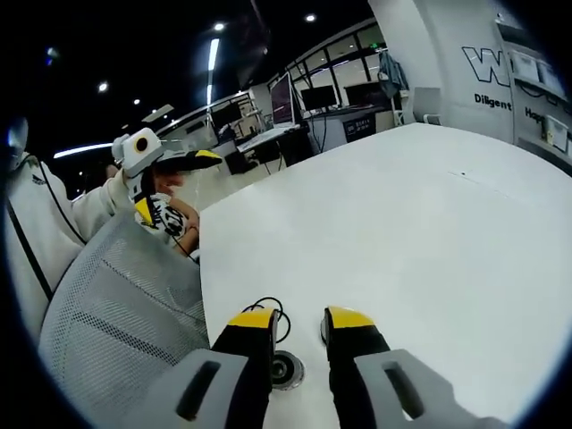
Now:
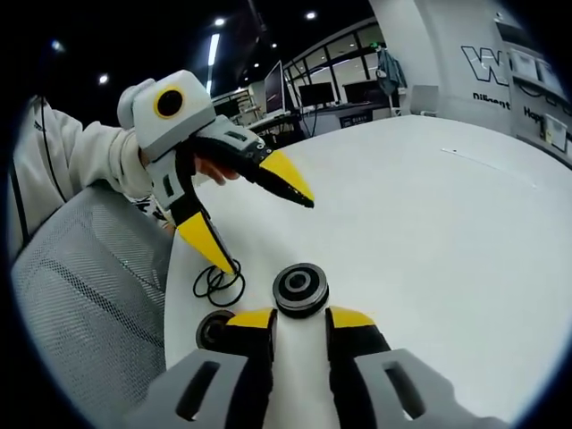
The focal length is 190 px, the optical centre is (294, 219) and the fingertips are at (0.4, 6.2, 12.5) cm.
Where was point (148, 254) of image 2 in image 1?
[178, 284]
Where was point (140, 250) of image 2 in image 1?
[170, 281]
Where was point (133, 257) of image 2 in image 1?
[165, 290]
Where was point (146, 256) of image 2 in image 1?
[176, 287]
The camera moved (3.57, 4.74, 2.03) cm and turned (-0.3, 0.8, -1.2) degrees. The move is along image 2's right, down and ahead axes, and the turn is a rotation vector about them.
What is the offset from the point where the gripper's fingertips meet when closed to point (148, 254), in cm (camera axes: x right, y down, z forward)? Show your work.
In image 1: (178, 284)
Lens distortion: too large to triangulate
Estimated depth ~ 23.2 cm
Right of the camera ~ -23.1 cm
Down from the camera ~ 5.5 cm
Offset = (right, down, depth) - fingertips = (-23.1, 5.5, 23.2) - (0.4, 6.2, 12.5) = (-23.5, -0.7, 10.7) cm
Between the fingers? no
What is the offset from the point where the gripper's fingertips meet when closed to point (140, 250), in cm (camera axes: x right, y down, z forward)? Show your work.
In image 1: (170, 281)
Lens distortion: too large to triangulate
Estimated depth ~ 21.9 cm
Right of the camera ~ -23.8 cm
Down from the camera ~ 4.8 cm
Offset = (right, down, depth) - fingertips = (-23.8, 4.8, 21.9) - (0.4, 6.2, 12.5) = (-24.2, -1.4, 9.4) cm
Between the fingers? no
